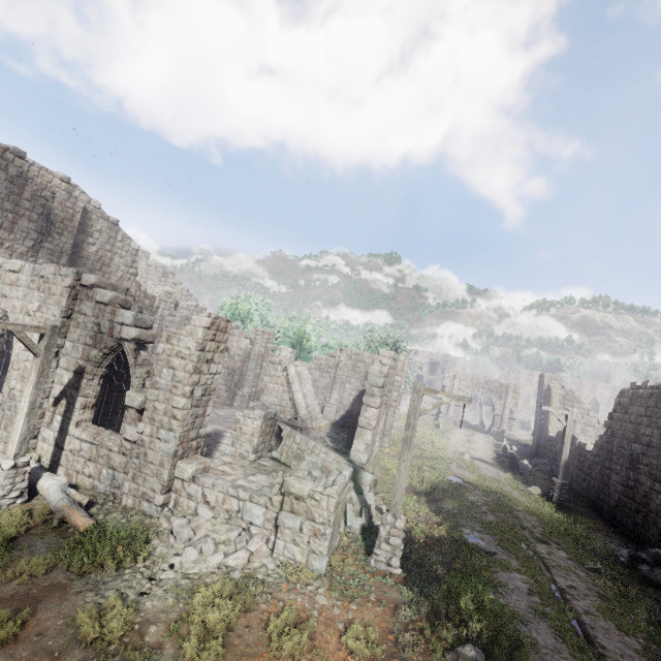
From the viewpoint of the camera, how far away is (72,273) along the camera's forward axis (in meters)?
10.9

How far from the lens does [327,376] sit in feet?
93.0

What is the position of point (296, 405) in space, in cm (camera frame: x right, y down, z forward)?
(-233, 521, 2298)

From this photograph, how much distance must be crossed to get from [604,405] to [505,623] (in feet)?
225

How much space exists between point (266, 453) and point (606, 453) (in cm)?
1739

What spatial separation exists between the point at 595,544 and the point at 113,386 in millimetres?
19664

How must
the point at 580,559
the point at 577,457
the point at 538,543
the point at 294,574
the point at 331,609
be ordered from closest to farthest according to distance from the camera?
the point at 331,609 → the point at 294,574 → the point at 580,559 → the point at 538,543 → the point at 577,457

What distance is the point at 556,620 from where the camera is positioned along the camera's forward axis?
7676 millimetres

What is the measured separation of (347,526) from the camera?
32.7ft

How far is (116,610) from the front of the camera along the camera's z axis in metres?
5.62

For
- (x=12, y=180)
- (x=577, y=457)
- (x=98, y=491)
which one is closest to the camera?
(x=98, y=491)

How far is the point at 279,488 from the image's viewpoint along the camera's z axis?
1162 centimetres

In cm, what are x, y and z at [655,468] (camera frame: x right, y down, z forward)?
(1334, 566, 1358)

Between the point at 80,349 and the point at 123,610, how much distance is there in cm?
812

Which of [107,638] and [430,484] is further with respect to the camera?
[430,484]

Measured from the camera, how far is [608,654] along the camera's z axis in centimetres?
700

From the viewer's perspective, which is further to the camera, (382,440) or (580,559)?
(382,440)

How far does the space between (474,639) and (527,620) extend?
1829mm

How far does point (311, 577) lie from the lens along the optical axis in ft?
24.2

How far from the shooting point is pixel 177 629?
5.57 meters

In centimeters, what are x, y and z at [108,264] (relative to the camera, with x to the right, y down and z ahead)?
(-1526, -452, 2277)

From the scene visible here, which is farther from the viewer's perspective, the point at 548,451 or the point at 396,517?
the point at 548,451

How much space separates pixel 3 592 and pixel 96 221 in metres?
21.6
